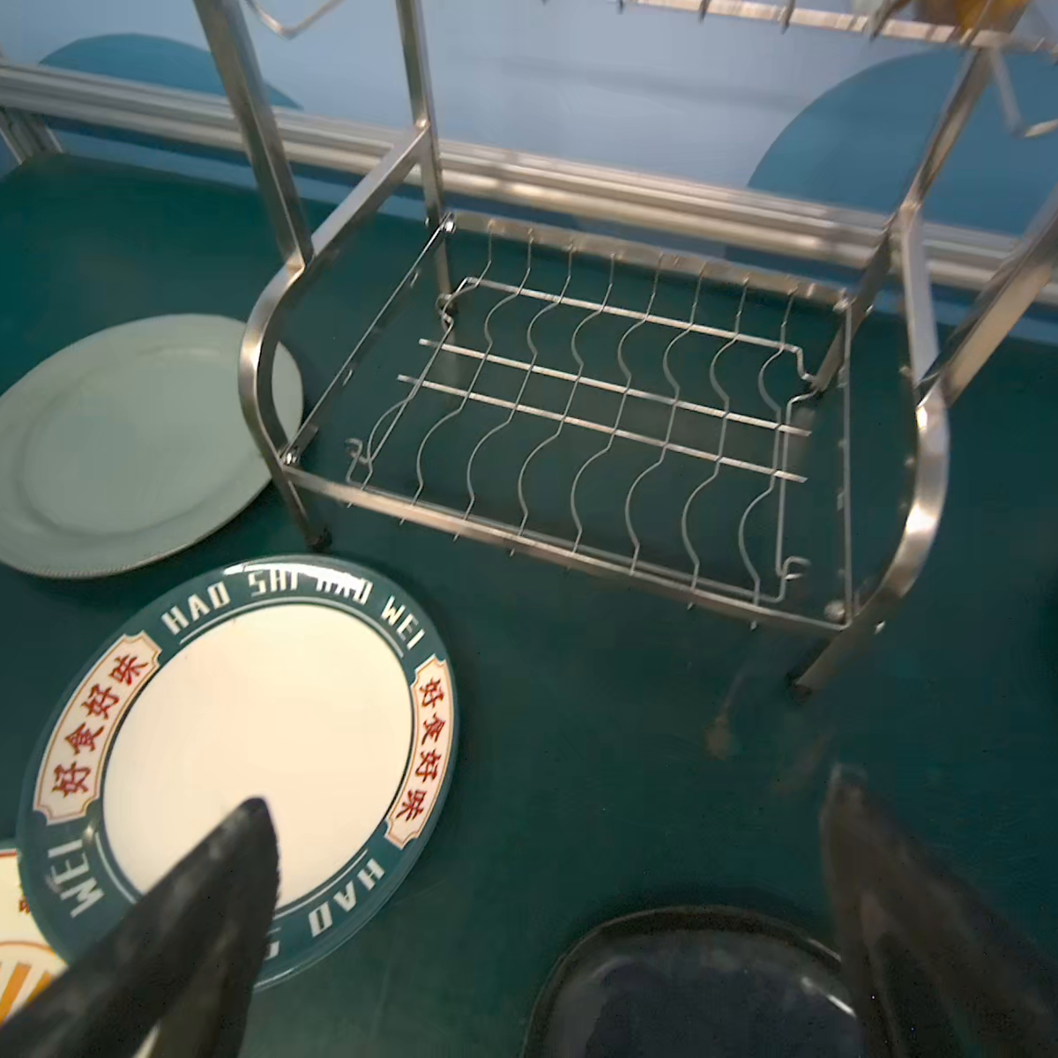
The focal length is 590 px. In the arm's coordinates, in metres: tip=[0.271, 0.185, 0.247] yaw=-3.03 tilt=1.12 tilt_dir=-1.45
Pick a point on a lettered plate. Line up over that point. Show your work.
Lettered plate: pixel (274, 685)
Spot straight below the gripper: (529, 921)
Gap right in the picture ≈ -0.143 m
Gap up in the picture ≈ 0.103 m
Picture right, in the arm's axes = (cos(yaw), sin(yaw)) = (cos(-3.03), sin(-3.03)) = (-0.994, -0.111)
Picture up, in the arm's axes = (-sin(yaw), cos(yaw)) = (0.111, -0.994)
Move = gap right × picture right + gap up × picture up = -0.143 × (-0.994, -0.111) + 0.103 × (0.111, -0.994) = (0.154, -0.087) m
Goal = tip + move = (0.271, 0.185) + (0.154, -0.087) = (0.425, 0.098) m
Length of the move = √(0.154² + (-0.087)²) = 0.177 m
Lined up to begin with (within 0.02 m)? 0.177 ≥ 0.02, so no
